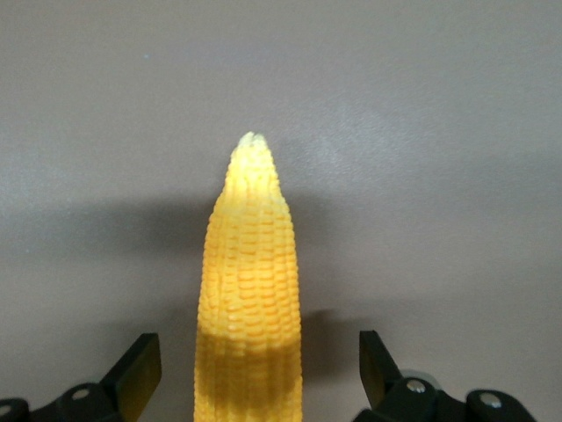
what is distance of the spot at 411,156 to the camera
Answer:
168 mm
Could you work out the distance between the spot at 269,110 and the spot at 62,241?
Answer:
121 mm
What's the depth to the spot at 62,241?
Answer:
167 mm
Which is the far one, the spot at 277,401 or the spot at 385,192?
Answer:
the spot at 385,192
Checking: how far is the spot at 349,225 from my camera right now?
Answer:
171 mm
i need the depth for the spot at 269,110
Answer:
165 mm
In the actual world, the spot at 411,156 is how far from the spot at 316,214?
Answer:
55 mm
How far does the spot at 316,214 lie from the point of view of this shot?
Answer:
170 mm
